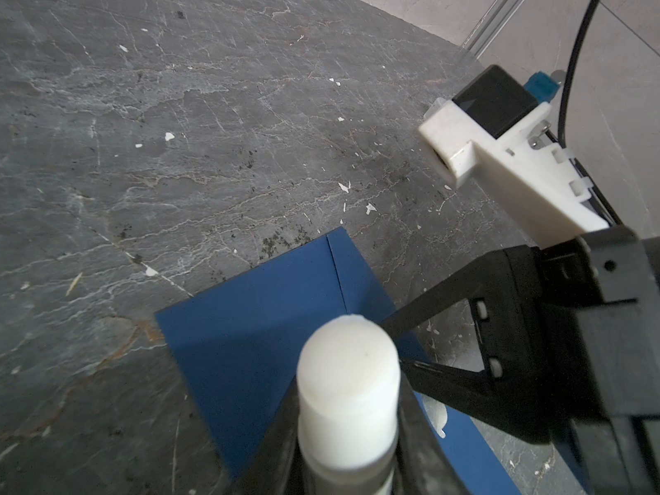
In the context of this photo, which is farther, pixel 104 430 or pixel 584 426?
pixel 104 430

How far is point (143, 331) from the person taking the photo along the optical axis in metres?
0.118

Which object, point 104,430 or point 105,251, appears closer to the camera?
point 104,430

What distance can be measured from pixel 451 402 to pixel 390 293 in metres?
0.071

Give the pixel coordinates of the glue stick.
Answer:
(348,368)

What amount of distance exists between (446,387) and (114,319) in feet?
0.453

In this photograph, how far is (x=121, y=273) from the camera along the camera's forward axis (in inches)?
4.87

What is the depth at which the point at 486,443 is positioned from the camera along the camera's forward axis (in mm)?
156

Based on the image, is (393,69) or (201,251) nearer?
(201,251)

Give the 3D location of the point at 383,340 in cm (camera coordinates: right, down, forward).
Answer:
(1.3, 2.0, 6.4)

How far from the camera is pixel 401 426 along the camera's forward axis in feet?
0.237

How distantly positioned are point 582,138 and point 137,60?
27.28 inches

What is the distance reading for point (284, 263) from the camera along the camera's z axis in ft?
0.509

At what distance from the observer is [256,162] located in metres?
0.181

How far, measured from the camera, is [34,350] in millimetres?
104

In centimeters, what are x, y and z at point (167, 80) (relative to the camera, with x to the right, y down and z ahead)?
(-10.3, -10.0, 18.1)

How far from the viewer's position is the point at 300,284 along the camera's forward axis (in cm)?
15.4

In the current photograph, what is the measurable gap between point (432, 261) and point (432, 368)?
94 millimetres
